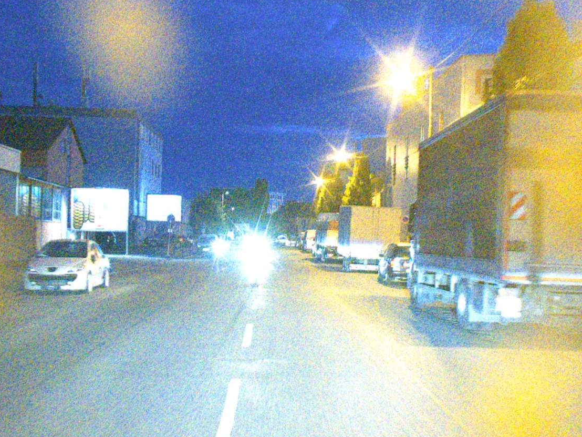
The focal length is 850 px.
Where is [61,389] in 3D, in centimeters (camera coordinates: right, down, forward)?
(-227, 162, 841)

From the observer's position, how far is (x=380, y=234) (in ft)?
141

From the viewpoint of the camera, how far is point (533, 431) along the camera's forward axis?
266 inches

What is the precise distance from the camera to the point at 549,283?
13.5 meters

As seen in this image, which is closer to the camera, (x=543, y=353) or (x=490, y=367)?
(x=490, y=367)

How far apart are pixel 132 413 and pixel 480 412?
308 centimetres

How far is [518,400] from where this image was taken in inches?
324

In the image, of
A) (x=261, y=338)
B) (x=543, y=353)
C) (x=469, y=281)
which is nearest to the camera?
(x=543, y=353)

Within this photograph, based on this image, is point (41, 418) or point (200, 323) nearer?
point (41, 418)

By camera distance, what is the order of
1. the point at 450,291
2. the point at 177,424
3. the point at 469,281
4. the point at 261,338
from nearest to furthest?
the point at 177,424, the point at 261,338, the point at 469,281, the point at 450,291

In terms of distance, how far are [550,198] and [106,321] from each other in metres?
8.14

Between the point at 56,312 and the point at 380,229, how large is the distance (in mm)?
26685

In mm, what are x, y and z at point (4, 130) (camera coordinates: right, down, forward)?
(-24594, -7224, 73403)

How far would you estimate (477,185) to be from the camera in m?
15.2

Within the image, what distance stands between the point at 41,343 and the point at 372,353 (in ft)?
15.7

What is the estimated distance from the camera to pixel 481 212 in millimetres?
14717

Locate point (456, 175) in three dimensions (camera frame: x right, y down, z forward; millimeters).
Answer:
(3300, -806, 16868)

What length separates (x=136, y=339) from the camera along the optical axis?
12865 millimetres

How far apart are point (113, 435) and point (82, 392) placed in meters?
1.87

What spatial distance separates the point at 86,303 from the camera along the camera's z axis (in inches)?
803

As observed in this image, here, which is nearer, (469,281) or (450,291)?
(469,281)

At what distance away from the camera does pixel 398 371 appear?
998cm

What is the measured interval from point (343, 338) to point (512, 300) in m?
2.85
